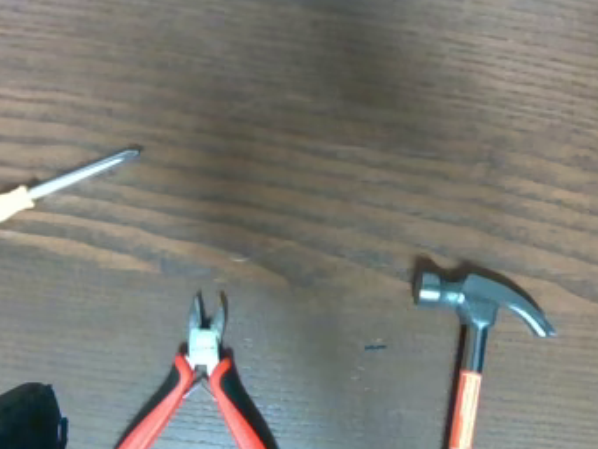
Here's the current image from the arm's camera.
Which side should I shove the pliers located at (x=202, y=362) from, right or left, so it slides out of the frame across the closer side edge? -> right
If the arm swaps the places of the pliers located at (x=202, y=362) and the hammer located at (x=479, y=295), which way does the hammer located at (x=479, y=295) travel in the image, left or right? -> left
